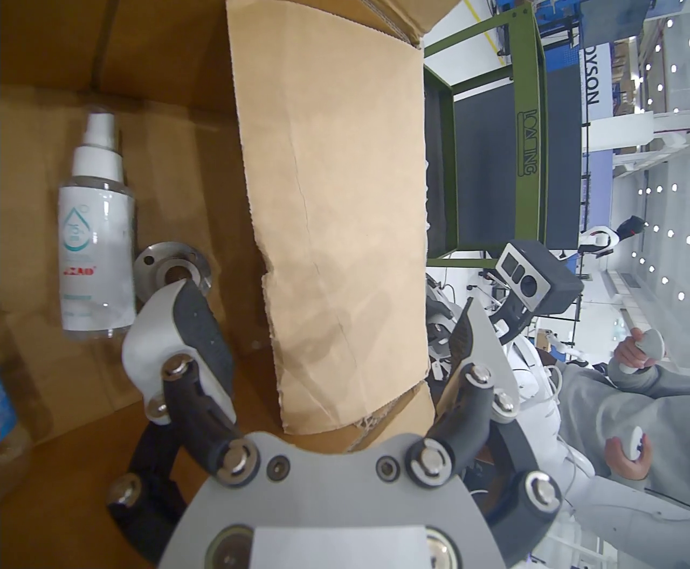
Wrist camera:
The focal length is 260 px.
In three-dimensional space, how far apart are the surface at <128, 511> and the surface at <547, 493>? In mm, please. Format: JSON
Answer:
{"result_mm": 112}
I'm trying to tell which is farther from the camera, the surface at <597, 186> or the surface at <470, 286>. Format: JSON
Answer:
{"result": "surface at <597, 186>"}
Could you work out the distance between the surface at <602, 377> and the surface at <439, 442>? In mm, please. Format: JSON
Answer:
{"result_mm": 968}
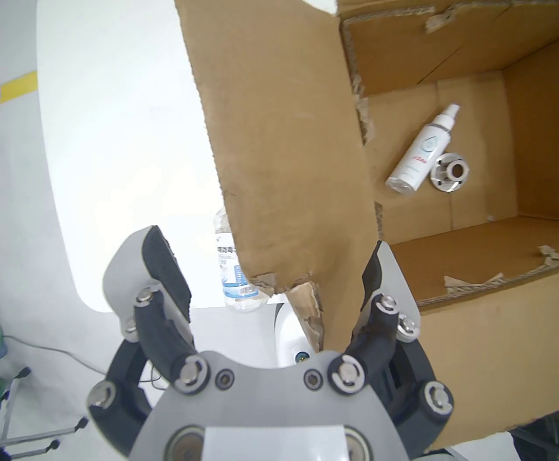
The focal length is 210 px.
In three-dimensional space, how far apart are the surface at <62, 204> and the surface at <395, 66>? In mm, please. Format: JSON
Answer:
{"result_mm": 525}
I'm trying to tell which is farther from the camera, the surface at <411, 33> or the surface at <423, 174>. Format: JSON
Answer:
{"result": "surface at <423, 174>"}
Could you work out the distance between the surface at <404, 349> and the surface at <417, 384>? In mm, please. Format: JSON
Answer:
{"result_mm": 12}
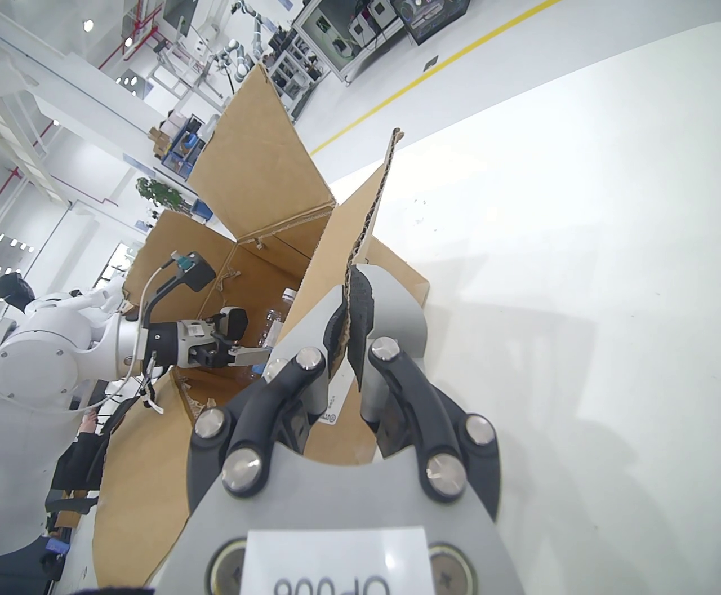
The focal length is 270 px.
In three-dimensional space, how far apart are the surface at <593, 199> and the surface at <269, 402>? In mm, please. Format: JSON
Answer:
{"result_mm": 314}
I'm trying to tell which is farther from the camera, the surface at <134, 86> or the surface at <472, 136>. Format: JSON
Answer:
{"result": "surface at <134, 86>"}
Could you work out the distance between the surface at <134, 86> and the surface at <472, 136>? In mm, please. Format: JSON
Answer:
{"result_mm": 8056}
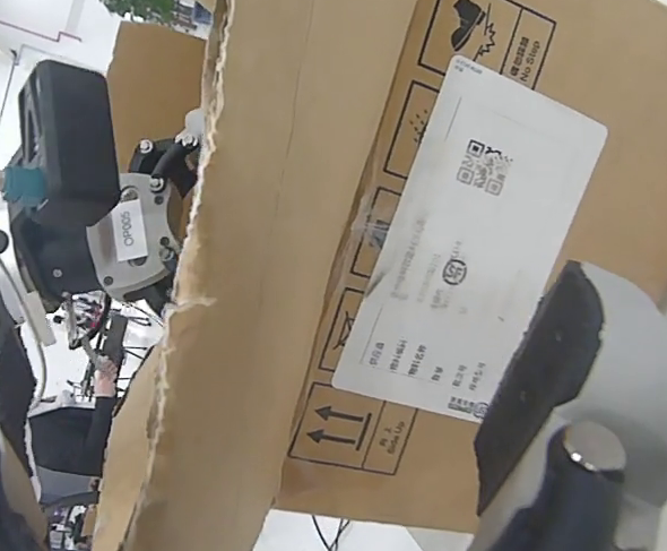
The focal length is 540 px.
In three-dimensional space, how far apart are the surface at <379, 173> and the surface at <615, 67>? In mm, please. Format: JSON
Answer:
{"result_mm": 93}
I'm trying to tell which is farther from the camera, the surface at <386, 427> or the surface at <166, 2>. Format: JSON
Answer:
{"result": "surface at <166, 2>"}
Could you work out the distance between the surface at <70, 106> and the surface at <386, 427>? In mm, please. Format: JSON
Answer:
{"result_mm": 188}
